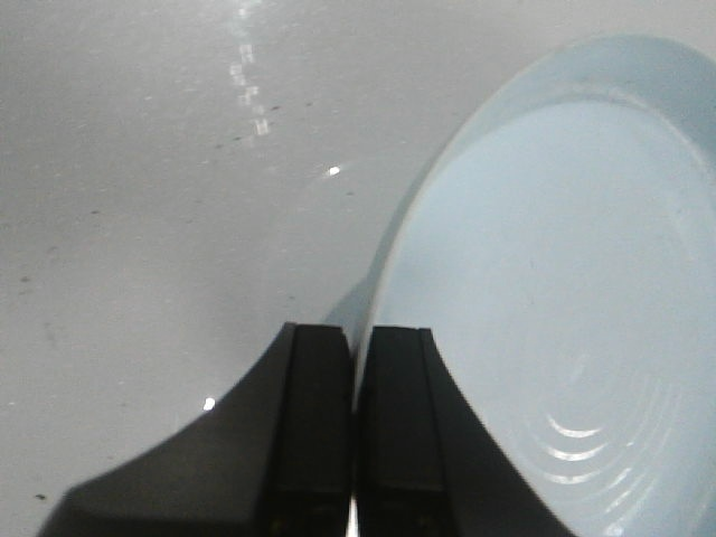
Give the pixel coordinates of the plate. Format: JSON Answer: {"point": [559, 258]}
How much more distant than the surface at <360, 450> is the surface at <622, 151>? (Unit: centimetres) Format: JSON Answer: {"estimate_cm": 7.6}
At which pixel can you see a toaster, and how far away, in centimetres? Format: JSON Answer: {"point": null, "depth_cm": null}
